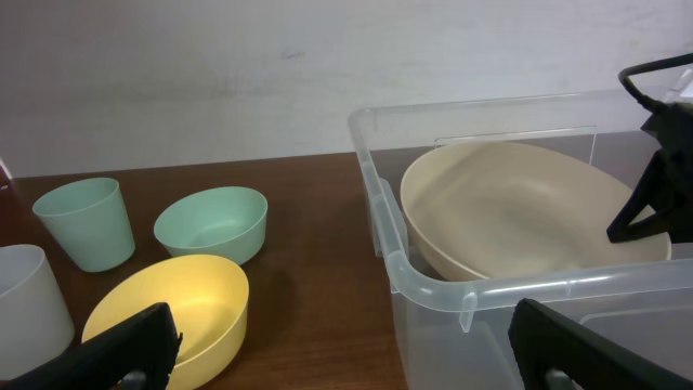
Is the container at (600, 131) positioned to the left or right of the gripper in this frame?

right

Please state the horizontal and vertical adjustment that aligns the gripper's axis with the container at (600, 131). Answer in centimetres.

right: 29.2 cm / down: 3.8 cm

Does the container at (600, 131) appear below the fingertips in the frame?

no

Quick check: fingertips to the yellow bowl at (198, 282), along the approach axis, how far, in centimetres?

17.9 cm

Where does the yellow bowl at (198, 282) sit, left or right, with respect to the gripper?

left

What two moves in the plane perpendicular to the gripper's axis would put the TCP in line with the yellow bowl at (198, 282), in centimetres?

left: 13.4 cm / down: 13.7 cm

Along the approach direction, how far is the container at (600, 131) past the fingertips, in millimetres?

324 mm

